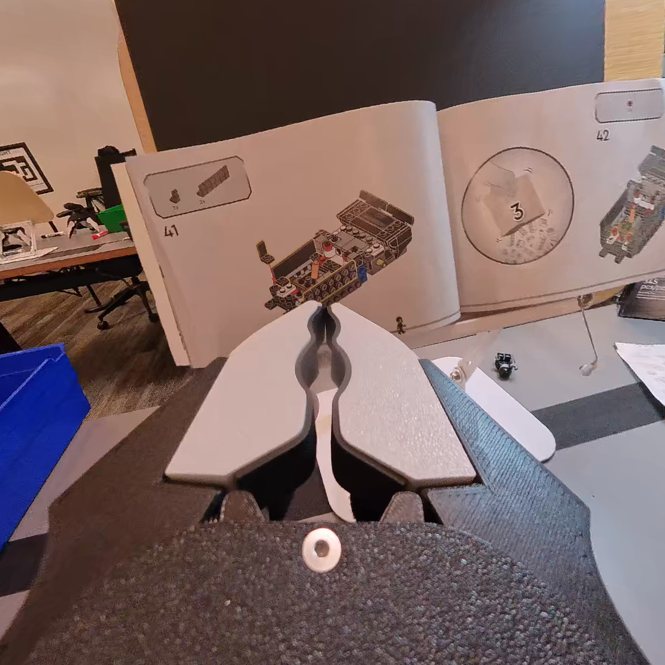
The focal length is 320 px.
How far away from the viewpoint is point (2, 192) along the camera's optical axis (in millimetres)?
1310

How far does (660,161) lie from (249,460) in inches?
12.14

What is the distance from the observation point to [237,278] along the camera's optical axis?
191mm

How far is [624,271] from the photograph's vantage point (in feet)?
0.725

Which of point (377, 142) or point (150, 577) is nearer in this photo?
point (150, 577)

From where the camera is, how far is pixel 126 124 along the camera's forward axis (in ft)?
11.054

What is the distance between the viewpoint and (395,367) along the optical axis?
0.092 metres

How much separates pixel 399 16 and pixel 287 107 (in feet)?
0.269

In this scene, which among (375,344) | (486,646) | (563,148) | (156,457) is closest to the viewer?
(486,646)

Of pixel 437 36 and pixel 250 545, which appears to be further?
pixel 437 36

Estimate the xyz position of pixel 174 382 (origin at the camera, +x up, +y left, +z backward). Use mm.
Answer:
(-260, 810, -1620)

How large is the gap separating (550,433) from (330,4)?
381mm

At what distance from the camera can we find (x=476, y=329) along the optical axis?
8.62 inches

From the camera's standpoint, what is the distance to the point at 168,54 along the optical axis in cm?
17.1

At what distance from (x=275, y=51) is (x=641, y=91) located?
22.5cm

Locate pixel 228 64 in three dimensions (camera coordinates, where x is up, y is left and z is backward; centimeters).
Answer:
(14.8, 5.8, -17.5)

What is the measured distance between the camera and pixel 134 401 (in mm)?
1552

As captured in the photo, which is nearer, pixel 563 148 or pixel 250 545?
pixel 250 545

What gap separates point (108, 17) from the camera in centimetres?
296.9

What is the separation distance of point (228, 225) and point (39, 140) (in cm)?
476.1

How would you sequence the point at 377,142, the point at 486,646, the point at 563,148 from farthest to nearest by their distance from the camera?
the point at 563,148 > the point at 377,142 > the point at 486,646

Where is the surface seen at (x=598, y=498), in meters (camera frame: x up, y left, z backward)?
(-0.136, -0.217, -0.265)

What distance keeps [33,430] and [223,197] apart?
0.352 meters
